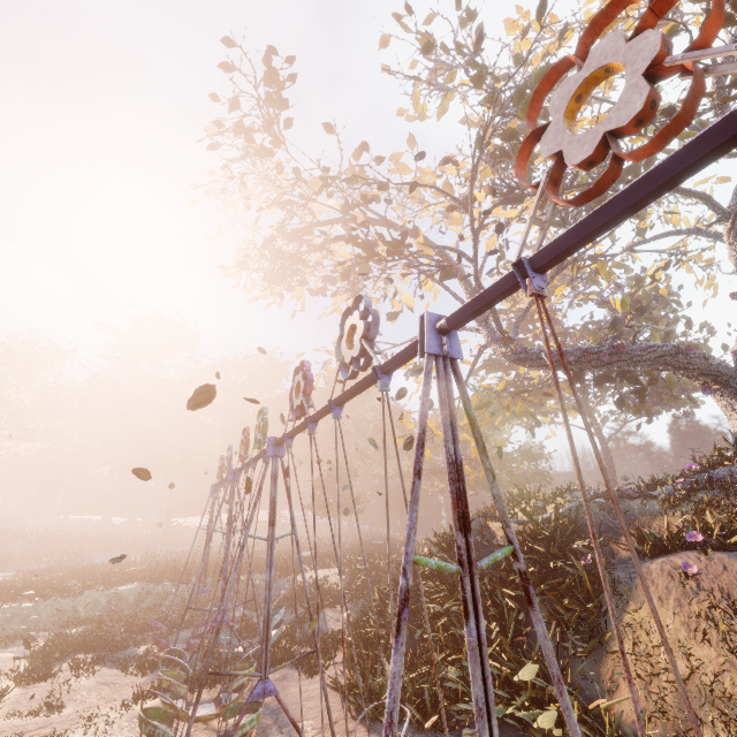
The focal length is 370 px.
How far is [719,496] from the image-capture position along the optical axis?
1120cm

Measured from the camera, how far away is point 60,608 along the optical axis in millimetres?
18656

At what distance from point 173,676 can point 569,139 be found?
13.7 m

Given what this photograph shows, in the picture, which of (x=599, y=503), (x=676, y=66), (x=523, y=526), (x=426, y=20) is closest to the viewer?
(x=676, y=66)

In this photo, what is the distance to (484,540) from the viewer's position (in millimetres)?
11625

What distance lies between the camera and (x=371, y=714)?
28.0 ft

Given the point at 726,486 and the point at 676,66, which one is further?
the point at 726,486

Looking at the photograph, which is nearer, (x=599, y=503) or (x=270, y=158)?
(x=599, y=503)

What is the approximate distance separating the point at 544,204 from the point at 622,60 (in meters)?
13.4

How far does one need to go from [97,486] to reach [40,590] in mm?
52159

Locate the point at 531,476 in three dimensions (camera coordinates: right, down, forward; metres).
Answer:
(19.90, 13.15, 45.00)

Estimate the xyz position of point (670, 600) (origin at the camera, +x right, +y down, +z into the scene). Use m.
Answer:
(6.37, 4.89, 7.77)

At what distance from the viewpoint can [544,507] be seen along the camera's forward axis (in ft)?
47.0

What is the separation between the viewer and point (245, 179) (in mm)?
19203

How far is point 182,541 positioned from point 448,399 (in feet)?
216

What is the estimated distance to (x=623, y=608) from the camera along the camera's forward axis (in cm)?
830

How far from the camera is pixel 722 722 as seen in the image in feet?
19.2

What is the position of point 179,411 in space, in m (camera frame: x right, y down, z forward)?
(-31.26, 7.13, 60.81)

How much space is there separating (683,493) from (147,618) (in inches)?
916

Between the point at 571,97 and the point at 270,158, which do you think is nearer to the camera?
the point at 571,97

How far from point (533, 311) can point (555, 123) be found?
42.6 m

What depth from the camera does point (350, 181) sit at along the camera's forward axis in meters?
13.1

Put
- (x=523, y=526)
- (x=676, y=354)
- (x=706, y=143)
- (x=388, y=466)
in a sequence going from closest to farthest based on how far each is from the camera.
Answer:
(x=706, y=143), (x=523, y=526), (x=676, y=354), (x=388, y=466)
